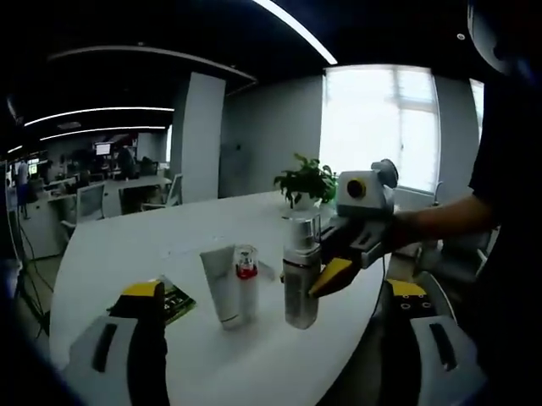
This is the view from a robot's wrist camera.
Estimate how far from the lens the potted plant near (x=309, y=183) is. Answer in a sentence. The potted plant near (x=309, y=183) lies at roughly 1.06 m from the camera.
How far does the white tube near (x=218, y=288) lie from the point of view of this shot? Answer in a sentence. Along the camera's viewing axis, the white tube near (x=218, y=288) is 0.25 m out.
whether the red collar near (x=246, y=271) is farther from the viewer than the point at (x=309, y=190)
(yes/no) no
Between the red collar near (x=246, y=271) and the potted plant near (x=309, y=183), how far is it? Answer in a sentence. The Euclidean distance from the potted plant near (x=309, y=183) to the red collar near (x=246, y=271) measures 0.85 m.
Which has more distance from the camera: the point at (x=301, y=81) or the point at (x=353, y=245)? Answer in a sentence. Ranking the point at (x=353, y=245) and the point at (x=301, y=81) by depth, the farther comes out as the point at (x=301, y=81).
